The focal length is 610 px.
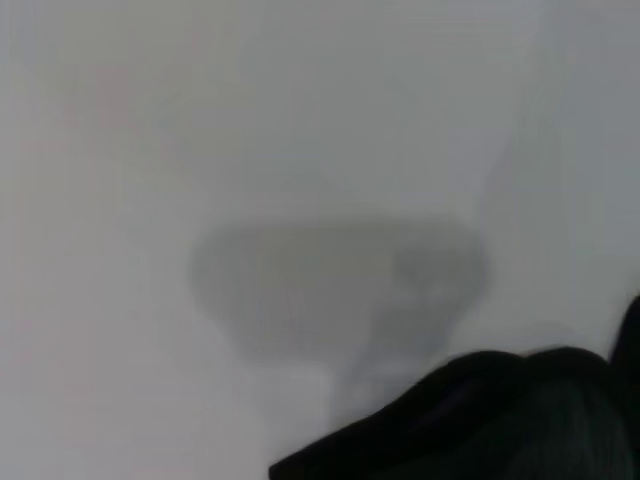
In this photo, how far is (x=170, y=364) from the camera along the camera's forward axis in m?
0.223

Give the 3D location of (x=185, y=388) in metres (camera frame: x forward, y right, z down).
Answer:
(0.220, -0.046, 0.053)

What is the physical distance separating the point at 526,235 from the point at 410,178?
45 mm

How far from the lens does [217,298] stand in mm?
225

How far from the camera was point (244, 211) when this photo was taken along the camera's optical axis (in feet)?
0.756

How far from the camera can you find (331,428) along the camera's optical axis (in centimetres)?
21.0

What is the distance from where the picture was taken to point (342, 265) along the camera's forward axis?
0.725 feet

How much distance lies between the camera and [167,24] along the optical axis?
0.823 ft

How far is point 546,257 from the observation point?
211 millimetres

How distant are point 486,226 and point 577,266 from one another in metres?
0.033

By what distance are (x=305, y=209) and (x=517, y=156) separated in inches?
3.09

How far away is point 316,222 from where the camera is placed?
225 millimetres

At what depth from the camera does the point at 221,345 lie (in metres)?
0.222

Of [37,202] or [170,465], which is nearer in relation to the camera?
[170,465]

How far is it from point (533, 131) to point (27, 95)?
0.658ft

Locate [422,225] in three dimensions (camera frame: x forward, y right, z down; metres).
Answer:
(0.219, 0.039, -0.006)

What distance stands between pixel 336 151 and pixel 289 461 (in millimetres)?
113

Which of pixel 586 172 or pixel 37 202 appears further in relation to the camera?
pixel 37 202

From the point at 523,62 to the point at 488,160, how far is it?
0.130 feet

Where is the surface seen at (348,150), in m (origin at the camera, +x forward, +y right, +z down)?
(0.229, 0.013, -0.035)
